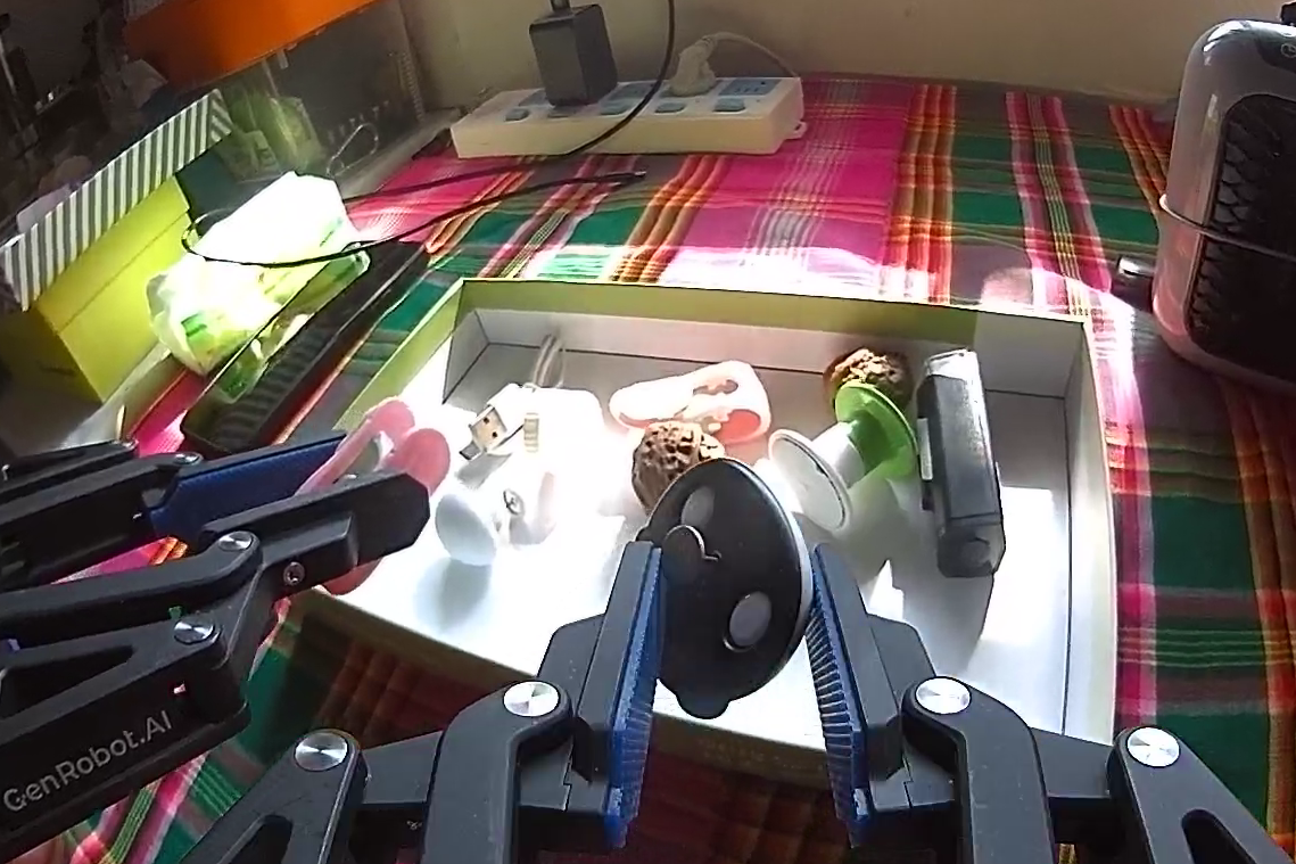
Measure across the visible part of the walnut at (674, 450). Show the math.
True size ≈ 2.6 cm
Edges: (633, 482), (703, 429)
Size in the image = √((703 - 633)² + (482 - 429)²) = 88 px
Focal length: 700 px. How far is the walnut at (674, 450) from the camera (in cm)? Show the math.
Distance = focal length × true size / size in the image = 700 × 2.6 / 88 = 20.7 cm
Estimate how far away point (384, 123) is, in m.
0.542
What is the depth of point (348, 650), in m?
0.192
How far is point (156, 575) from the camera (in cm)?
8.6
